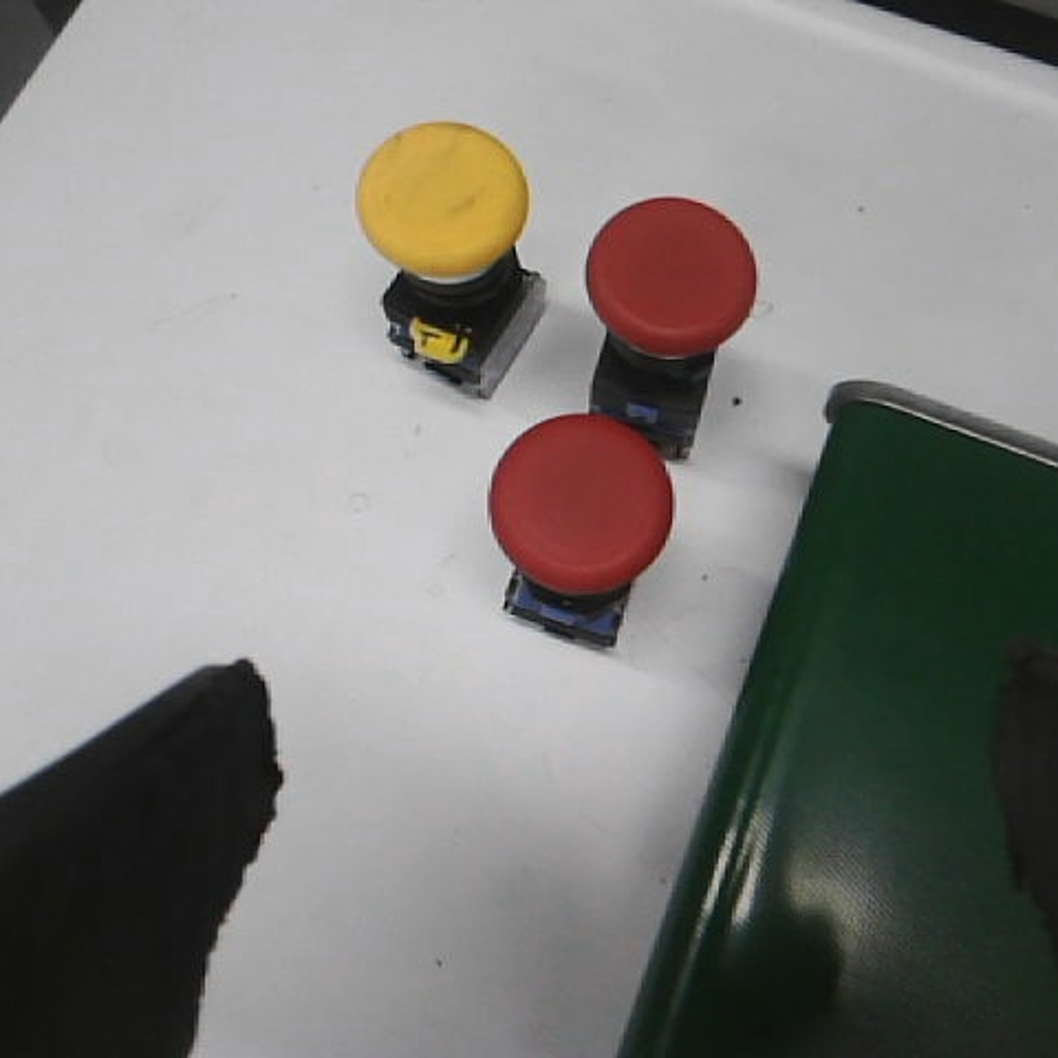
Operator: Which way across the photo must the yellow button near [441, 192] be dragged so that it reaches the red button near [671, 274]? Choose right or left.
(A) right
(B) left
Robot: (A) right
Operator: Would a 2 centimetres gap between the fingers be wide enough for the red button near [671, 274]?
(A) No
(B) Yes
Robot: (A) No
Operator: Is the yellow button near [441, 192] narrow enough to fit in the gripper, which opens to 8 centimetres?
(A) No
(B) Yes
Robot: (B) Yes
